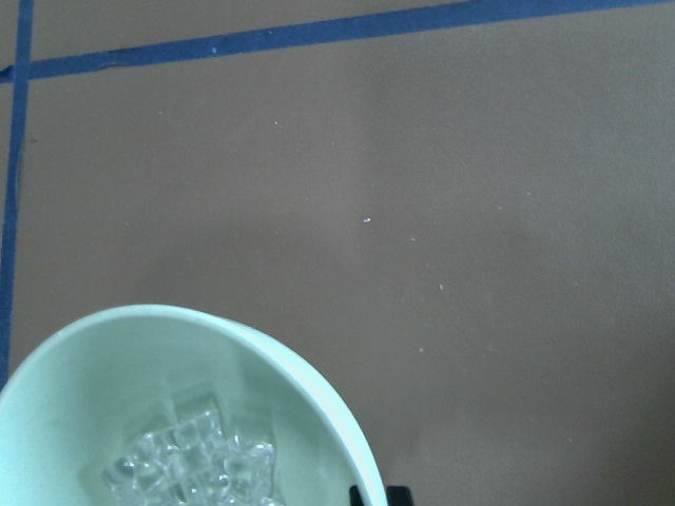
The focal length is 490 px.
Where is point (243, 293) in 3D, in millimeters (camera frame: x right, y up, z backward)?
(-42, -19, -214)

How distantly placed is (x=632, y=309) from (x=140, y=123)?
22.4 cm

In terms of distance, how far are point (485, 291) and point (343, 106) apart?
0.317 ft

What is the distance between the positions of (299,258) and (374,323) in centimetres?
4.2

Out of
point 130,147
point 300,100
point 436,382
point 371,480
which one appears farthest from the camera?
point 130,147

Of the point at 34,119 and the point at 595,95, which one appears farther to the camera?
the point at 34,119

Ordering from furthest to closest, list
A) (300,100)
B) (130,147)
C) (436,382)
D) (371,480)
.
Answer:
(130,147), (300,100), (436,382), (371,480)

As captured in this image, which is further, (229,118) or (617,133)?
(229,118)

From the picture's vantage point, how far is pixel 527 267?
18.5cm

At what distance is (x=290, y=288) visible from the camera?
20.8 centimetres

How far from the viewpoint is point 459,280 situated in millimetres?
191

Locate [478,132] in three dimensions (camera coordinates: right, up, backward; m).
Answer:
(0.055, 0.047, -0.193)

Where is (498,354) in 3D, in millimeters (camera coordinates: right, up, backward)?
(61, -39, -186)

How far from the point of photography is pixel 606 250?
17.9cm

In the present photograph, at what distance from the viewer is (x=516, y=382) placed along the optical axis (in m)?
0.18

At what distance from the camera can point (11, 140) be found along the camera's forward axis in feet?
0.83

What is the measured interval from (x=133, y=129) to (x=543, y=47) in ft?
0.61

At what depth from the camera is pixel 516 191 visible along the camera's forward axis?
18.8 centimetres

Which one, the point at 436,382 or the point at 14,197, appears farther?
the point at 14,197

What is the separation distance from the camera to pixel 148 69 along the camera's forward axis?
0.23m

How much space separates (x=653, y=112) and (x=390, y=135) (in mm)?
97

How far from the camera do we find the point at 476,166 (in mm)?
193

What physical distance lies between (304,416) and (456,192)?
10.4 centimetres
